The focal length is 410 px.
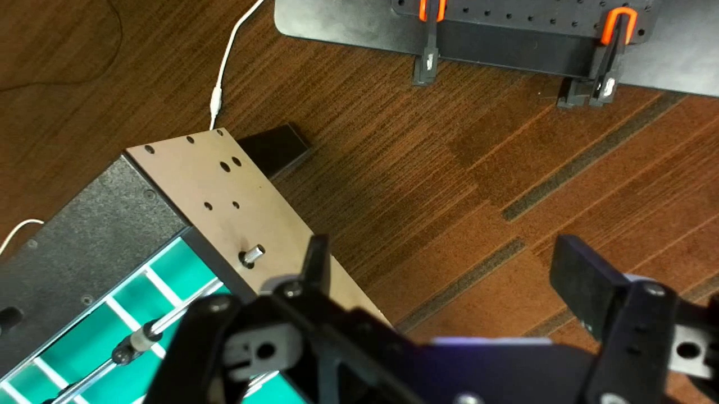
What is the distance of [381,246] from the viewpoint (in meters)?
1.368

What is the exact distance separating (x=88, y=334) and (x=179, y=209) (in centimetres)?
34.4

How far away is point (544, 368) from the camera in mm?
89

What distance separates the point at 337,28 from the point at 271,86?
2.714 feet

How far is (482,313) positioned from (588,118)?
700 mm

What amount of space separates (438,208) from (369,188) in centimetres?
23.0

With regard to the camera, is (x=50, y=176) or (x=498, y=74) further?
(x=50, y=176)

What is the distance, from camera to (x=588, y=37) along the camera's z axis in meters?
0.467

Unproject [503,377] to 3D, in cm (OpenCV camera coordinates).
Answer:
(2.9, 3.6, 8.6)

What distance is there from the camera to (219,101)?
1.307 meters

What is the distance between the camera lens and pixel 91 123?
55.71 inches

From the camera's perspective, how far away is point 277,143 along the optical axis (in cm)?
111.0

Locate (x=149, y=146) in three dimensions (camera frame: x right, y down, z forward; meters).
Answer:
(-0.273, -0.073, 0.529)

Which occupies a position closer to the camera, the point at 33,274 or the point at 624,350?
the point at 624,350

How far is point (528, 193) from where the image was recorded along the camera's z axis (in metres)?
1.274

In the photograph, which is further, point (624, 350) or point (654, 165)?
point (654, 165)

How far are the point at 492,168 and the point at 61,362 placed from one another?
1131 mm

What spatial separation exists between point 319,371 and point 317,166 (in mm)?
1240

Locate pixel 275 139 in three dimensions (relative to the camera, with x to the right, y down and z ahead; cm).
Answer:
(-23.6, -17.4, 112.0)

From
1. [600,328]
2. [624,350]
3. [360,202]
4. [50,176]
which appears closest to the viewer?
[624,350]

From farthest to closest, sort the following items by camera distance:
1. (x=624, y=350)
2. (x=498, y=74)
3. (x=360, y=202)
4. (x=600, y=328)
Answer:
(x=360, y=202), (x=498, y=74), (x=600, y=328), (x=624, y=350)

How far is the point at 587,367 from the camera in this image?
8.9 centimetres

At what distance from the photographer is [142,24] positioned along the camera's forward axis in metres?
1.313
